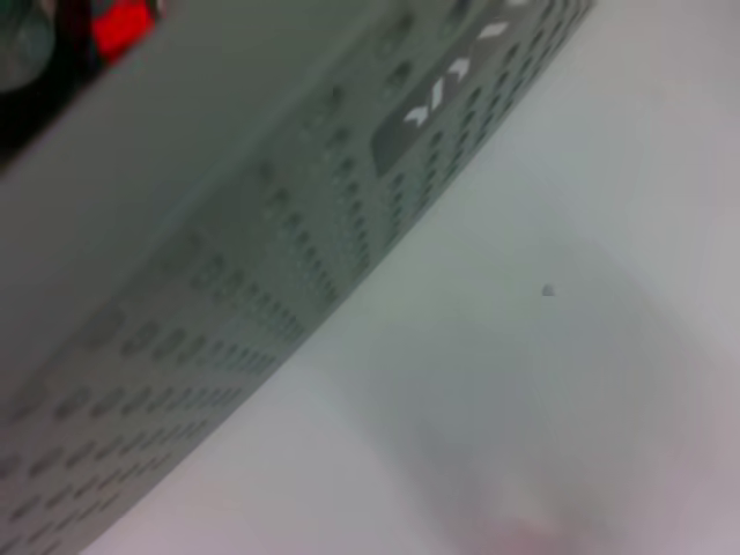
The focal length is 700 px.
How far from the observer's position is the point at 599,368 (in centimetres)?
19.4

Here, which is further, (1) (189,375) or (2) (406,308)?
(2) (406,308)

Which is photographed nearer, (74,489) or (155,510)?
(74,489)

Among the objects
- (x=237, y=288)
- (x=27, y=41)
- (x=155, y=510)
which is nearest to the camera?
(x=237, y=288)

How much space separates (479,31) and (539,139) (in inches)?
4.43

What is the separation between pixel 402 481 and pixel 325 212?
112 mm

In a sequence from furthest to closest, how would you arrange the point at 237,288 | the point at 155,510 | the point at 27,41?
the point at 155,510
the point at 27,41
the point at 237,288

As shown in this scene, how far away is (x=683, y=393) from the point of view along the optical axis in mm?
192

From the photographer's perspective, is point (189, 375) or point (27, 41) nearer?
point (189, 375)

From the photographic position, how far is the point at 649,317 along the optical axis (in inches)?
7.69

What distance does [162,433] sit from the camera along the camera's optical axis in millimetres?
130

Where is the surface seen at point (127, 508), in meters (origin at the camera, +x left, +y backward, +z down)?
(0.058, -0.176, 0.056)

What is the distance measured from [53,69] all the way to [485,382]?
0.14m

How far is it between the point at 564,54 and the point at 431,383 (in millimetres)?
102

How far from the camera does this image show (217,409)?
158 mm

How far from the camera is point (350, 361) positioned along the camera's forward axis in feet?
0.64

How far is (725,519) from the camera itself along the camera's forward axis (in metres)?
0.19

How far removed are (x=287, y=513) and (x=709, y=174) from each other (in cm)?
15.0

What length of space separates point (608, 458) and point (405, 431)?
55mm

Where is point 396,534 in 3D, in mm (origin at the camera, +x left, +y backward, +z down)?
(-9, -190, 68)

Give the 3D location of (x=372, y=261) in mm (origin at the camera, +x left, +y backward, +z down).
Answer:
(-3, -169, -5)

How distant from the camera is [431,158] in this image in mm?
133

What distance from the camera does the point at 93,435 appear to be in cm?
9.7
